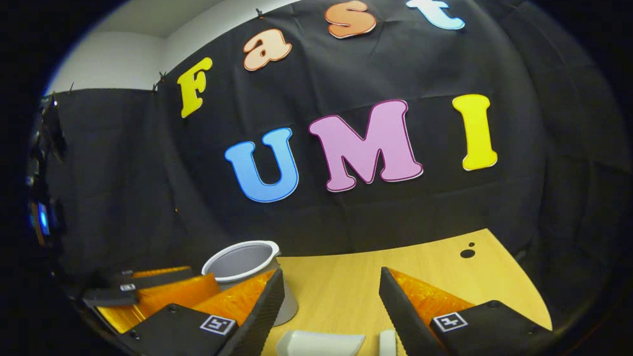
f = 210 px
What is the depth value of the surface at (213,159)? Answer in a sentence.
Answer: Judging by eye, the surface at (213,159) is 60.1 centimetres from the camera.
What's the spatial distance between the surface at (272,92) and the surface at (401,184)? Answer in a sentence.
Answer: Measured in 3D, the distance from the surface at (272,92) to the surface at (401,184) is 42.8 centimetres.
Can you estimate how far the surface at (437,303) is from the surface at (189,143)? Answer in a sentence.
Answer: The estimated distance from the surface at (437,303) to the surface at (189,143) is 77.6 centimetres.
So how far away from us is the surface at (189,143) in this picture? Answer in a sentence.
Answer: The surface at (189,143) appears at a camera distance of 61.5 centimetres.
Check which of the surface at (440,124) and the surface at (272,92) is farther from the camera. Answer in a sentence.
Answer: Looking at the surface at (440,124) and the surface at (272,92), the one further back is the surface at (272,92).
How far does the camera sit from the surface at (437,303)? Answer in a sentence.
Answer: From the lens, the surface at (437,303) is about 6.7 centimetres away.
